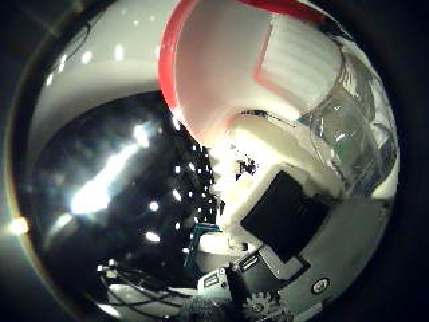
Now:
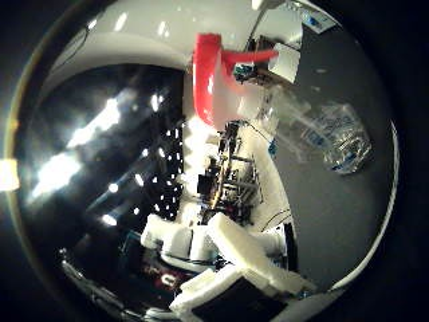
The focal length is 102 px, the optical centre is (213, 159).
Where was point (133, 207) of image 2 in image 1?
[174, 222]
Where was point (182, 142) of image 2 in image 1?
[208, 154]
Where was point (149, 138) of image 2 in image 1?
[178, 156]
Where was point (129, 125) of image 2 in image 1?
[158, 146]
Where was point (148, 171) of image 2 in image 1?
[182, 186]
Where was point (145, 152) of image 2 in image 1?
[177, 169]
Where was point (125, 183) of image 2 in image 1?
[164, 200]
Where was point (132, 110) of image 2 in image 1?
[157, 132]
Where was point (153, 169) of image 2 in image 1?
[187, 184]
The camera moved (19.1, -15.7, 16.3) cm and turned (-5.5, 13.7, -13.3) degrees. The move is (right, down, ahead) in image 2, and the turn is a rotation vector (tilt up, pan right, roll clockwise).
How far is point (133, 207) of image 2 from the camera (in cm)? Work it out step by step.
In image 1: (174, 222)
Lens distortion: too large to triangulate
Estimated depth ≈ 328.6 cm
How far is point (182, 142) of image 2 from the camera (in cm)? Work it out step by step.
In image 1: (208, 154)
Lens distortion: small
Without the rotation = (208, 154) rotated by (5.5, -13.7, 13.3) degrees = (185, 140)
Disparity in x = 185 - 182 = 3 px, too small to triangulate
Estimated depth ≈ 634.0 cm
